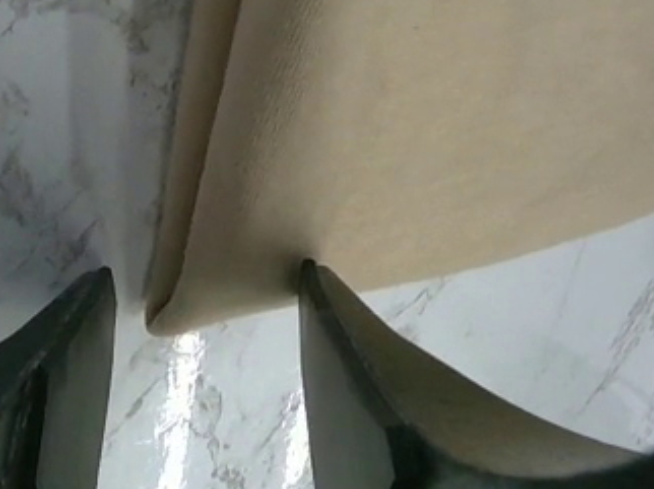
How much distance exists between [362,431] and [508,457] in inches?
0.91

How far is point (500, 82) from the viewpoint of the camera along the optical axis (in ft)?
0.602

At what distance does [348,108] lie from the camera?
0.154 metres

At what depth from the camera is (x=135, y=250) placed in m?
0.150

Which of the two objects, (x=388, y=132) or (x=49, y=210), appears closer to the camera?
(x=49, y=210)

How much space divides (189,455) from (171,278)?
55 mm

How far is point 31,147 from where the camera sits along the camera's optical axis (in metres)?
0.125

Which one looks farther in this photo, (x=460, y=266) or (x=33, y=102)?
(x=460, y=266)

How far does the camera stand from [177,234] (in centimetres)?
15.3

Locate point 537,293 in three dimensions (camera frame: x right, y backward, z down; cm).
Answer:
(6.5, -26.6, 1.5)

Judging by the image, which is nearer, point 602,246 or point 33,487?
point 33,487

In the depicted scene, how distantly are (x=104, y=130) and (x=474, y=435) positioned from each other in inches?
3.32

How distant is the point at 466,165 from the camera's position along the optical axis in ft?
0.622

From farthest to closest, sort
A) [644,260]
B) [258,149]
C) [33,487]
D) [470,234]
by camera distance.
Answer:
1. [644,260]
2. [470,234]
3. [258,149]
4. [33,487]

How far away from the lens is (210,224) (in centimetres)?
15.0

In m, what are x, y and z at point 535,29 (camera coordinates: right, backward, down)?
(0.046, -0.183, -0.048)

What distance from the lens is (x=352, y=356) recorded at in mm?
102

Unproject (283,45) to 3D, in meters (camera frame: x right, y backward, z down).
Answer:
(-0.008, -0.138, -0.035)

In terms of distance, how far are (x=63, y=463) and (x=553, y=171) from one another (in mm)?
159

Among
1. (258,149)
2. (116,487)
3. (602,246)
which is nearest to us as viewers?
(258,149)

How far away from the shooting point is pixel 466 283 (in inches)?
9.22

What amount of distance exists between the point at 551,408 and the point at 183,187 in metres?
0.212
